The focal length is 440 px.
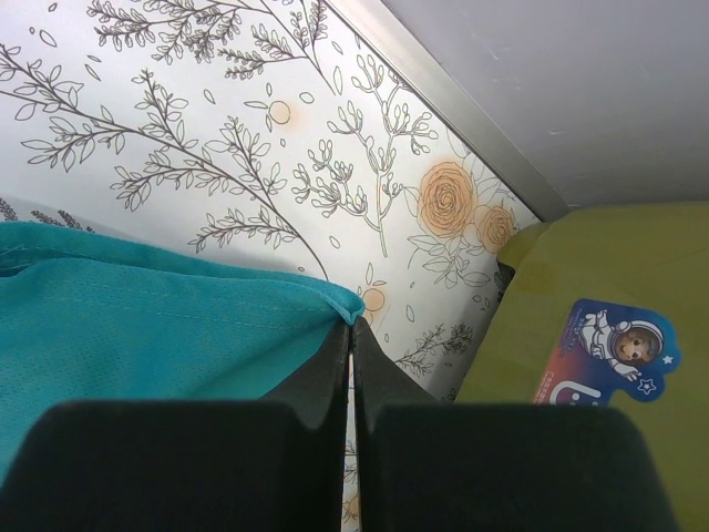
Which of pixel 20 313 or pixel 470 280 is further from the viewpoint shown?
pixel 470 280

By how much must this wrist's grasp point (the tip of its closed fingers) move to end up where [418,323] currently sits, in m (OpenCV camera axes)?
(0.034, 0.008, 0.078)

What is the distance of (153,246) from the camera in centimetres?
15.8

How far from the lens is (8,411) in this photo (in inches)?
5.39

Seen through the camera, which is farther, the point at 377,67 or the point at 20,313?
the point at 377,67

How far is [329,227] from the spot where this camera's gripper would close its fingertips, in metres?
0.06

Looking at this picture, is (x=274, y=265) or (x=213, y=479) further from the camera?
(x=274, y=265)

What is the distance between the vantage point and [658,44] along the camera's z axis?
16.6 cm

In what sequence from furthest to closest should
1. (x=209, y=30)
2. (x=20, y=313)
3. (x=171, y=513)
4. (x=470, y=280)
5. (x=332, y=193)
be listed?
(x=470, y=280) > (x=332, y=193) > (x=209, y=30) > (x=20, y=313) > (x=171, y=513)

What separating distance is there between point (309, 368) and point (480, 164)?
0.18 metres

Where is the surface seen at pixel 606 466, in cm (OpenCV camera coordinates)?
(1.8, 1.4, 3.0)

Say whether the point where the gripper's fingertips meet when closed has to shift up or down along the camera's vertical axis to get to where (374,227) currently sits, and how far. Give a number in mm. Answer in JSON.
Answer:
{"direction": "up", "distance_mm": 39}

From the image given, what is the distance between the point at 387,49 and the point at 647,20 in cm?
10.1

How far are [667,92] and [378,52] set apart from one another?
126 mm

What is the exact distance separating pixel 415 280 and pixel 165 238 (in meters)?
0.12

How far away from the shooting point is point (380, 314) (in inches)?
8.41

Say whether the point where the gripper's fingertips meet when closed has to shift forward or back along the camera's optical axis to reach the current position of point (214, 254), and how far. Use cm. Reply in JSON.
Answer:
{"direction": "forward", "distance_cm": 2.1}

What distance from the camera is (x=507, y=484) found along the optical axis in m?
0.03

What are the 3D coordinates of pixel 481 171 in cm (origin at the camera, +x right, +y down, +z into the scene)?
(6.8, -5.4, 23.5)

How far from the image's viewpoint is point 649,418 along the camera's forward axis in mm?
141

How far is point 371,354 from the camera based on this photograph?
108mm

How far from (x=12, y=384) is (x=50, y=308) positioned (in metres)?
0.03

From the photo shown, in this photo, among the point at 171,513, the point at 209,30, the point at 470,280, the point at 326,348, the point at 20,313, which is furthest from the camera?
the point at 470,280

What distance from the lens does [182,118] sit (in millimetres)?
157

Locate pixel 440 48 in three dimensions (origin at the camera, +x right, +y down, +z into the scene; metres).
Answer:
(0.043, -0.111, 0.216)

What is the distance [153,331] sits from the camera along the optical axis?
0.488ft

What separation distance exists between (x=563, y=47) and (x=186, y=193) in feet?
0.56
